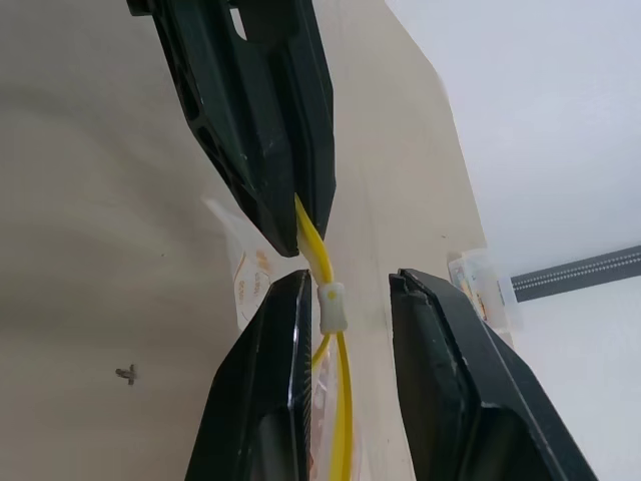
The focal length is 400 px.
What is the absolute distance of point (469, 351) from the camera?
0.205 ft

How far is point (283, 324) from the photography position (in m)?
0.07

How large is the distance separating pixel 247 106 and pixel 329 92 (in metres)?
0.03

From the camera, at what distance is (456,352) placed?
0.208 ft

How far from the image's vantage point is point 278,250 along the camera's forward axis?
0.379 ft

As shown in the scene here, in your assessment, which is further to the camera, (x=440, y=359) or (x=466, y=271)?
(x=466, y=271)

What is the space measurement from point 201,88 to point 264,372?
60mm

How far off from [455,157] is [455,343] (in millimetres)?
734

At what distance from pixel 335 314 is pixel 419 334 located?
3.3 cm

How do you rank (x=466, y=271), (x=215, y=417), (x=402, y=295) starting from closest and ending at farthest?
(x=215, y=417) < (x=402, y=295) < (x=466, y=271)

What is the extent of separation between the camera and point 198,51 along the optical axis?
8.3 cm

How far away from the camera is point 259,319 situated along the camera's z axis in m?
0.07

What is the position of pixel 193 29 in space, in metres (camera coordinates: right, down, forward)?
(-0.026, -0.044, 0.083)

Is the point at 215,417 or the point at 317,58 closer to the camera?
the point at 215,417

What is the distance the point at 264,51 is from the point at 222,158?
1.10 inches

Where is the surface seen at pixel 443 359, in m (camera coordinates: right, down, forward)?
(0.020, 0.019, 0.063)

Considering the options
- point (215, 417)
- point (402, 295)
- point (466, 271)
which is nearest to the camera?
point (215, 417)

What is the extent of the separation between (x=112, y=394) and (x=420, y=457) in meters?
0.12

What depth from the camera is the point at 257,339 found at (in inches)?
2.76

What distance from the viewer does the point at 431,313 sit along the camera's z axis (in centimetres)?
7.3

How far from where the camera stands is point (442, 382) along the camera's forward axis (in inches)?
2.39

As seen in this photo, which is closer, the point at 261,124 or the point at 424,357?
the point at 424,357

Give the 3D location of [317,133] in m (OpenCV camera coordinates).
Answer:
(0.000, -0.027, 0.101)
